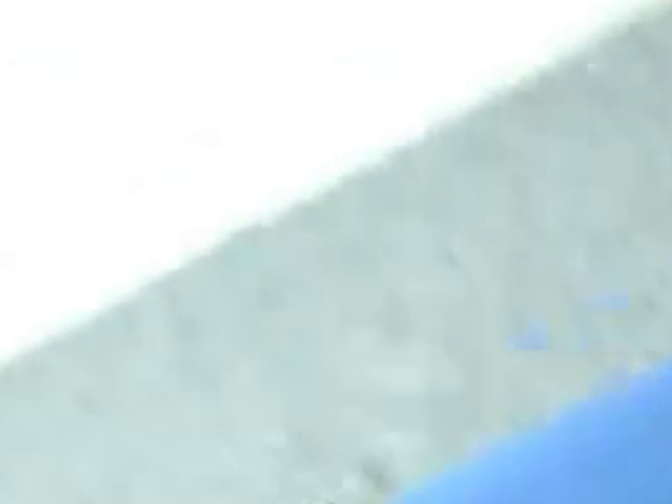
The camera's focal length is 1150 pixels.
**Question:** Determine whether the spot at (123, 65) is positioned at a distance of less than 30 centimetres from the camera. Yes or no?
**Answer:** no

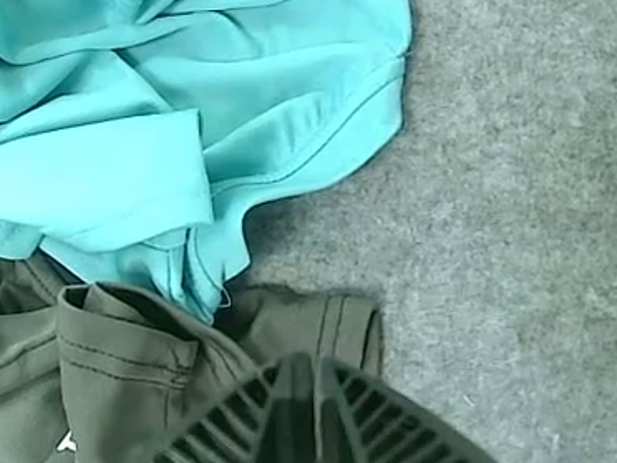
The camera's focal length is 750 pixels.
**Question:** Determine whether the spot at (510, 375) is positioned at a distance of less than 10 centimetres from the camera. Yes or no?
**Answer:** no

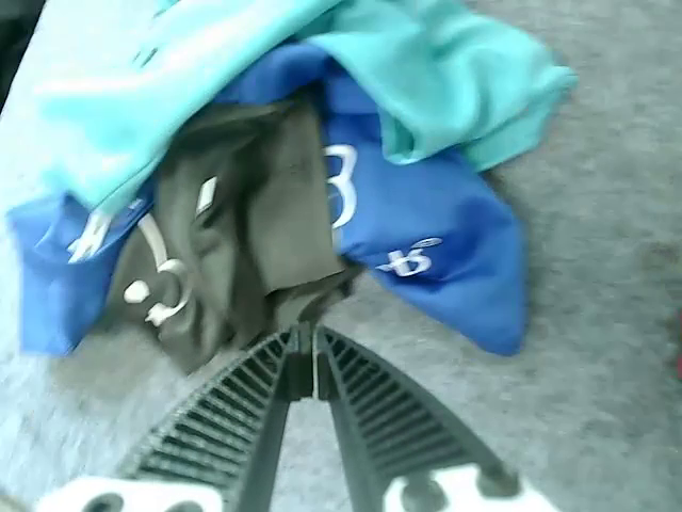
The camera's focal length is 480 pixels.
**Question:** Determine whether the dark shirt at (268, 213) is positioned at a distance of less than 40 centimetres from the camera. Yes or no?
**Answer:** yes

